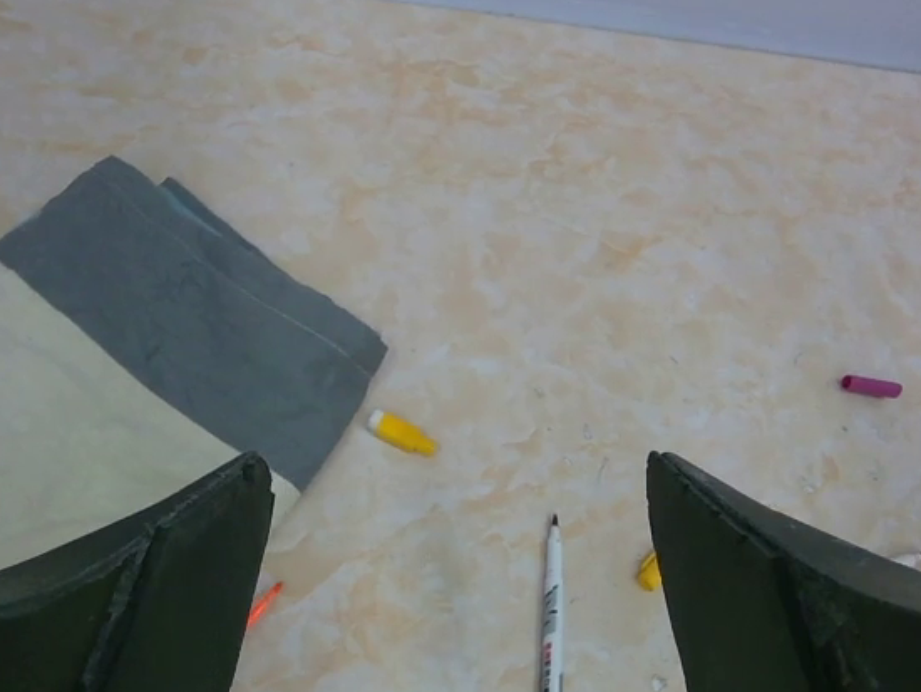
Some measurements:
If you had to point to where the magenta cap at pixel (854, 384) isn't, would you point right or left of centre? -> left
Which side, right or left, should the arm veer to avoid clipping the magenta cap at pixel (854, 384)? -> left
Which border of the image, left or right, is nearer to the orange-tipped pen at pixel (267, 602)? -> left
